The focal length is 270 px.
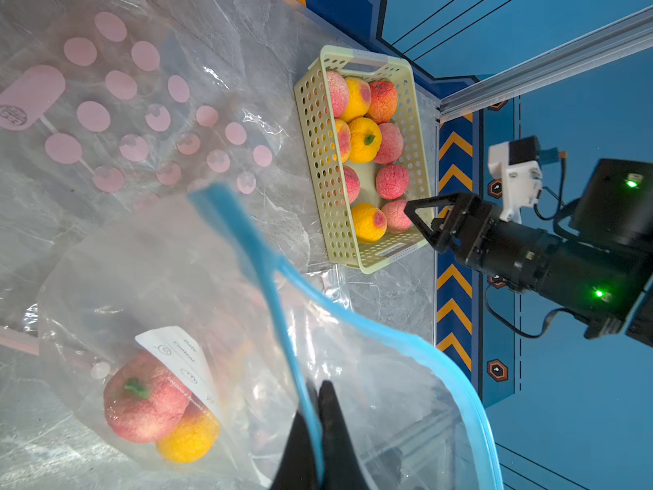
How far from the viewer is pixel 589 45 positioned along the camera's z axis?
514mm

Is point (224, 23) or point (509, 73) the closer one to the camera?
point (224, 23)

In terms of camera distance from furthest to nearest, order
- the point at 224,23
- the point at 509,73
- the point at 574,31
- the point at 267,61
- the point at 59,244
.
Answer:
the point at 509,73 → the point at 574,31 → the point at 267,61 → the point at 224,23 → the point at 59,244

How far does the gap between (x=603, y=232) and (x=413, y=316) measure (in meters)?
0.420

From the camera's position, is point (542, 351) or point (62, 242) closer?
point (62, 242)

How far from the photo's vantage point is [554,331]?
1.856ft

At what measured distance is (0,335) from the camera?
0.768ft

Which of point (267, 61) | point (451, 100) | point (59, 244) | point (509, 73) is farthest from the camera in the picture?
point (451, 100)

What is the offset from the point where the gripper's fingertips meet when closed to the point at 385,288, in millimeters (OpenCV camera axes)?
(121, 33, 464)

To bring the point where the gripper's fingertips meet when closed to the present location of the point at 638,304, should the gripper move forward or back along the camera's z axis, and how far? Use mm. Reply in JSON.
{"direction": "forward", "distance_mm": 123}

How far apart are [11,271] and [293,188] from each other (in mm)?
311

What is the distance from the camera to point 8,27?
23.3cm

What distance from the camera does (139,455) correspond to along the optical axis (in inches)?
11.75

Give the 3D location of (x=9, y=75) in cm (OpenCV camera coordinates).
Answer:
(-28.1, -14.1, 23.4)

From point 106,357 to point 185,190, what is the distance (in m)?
0.181

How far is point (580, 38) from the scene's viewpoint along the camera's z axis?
519 mm

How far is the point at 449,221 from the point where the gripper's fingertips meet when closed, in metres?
0.255

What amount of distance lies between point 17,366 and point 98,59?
0.284 meters

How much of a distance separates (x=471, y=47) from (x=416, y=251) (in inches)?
15.85

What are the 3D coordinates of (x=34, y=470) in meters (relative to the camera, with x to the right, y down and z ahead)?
(-0.269, 0.194, 0.249)

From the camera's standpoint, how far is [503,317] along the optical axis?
2.087ft

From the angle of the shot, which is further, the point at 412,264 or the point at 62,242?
the point at 412,264

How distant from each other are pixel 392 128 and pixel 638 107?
42.8cm

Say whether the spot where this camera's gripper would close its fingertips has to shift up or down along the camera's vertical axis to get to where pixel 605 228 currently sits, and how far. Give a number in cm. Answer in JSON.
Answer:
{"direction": "up", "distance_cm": 6.2}

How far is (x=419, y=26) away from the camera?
0.503 m

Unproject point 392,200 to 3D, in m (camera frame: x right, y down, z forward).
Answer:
(0.129, -0.083, 0.547)

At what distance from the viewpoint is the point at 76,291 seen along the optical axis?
0.857 feet
